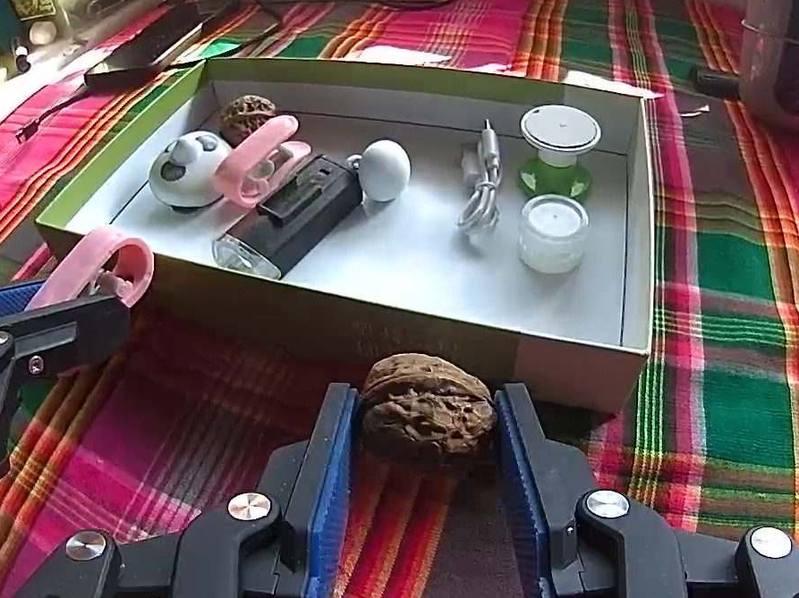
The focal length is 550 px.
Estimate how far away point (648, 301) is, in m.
0.157
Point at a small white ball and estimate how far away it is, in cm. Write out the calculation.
Location: (381, 161)
Edge pixels: (384, 139), (384, 201)
Span in pixels = 201 - 139 = 62 px
True span: about 2.6 cm
Distance = focal length * true span / span in pixels = 550 * 2.6 / 62 = 23.1 cm
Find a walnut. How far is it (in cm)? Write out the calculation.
Location: (426, 415)
Edge pixels: (360, 393), (492, 432)
Span in pixels = sqrt((492 - 360)^2 + (432 - 393)^2) = 138 px
True span: about 2.8 cm
Distance = focal length * true span / span in pixels = 550 * 2.8 / 138 = 11.2 cm
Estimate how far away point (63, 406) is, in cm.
17.6
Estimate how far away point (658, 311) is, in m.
0.196
